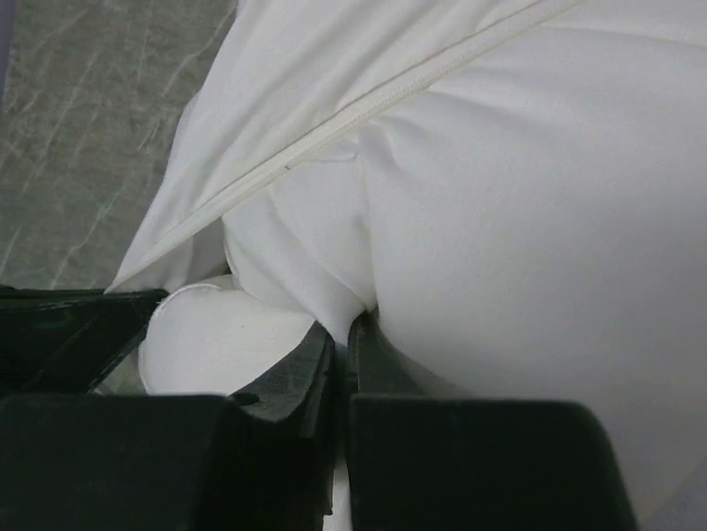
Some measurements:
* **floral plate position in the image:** Not in view
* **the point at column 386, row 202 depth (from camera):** 4.9 inches
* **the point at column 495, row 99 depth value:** 4.8 inches
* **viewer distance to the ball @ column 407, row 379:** Not in this picture
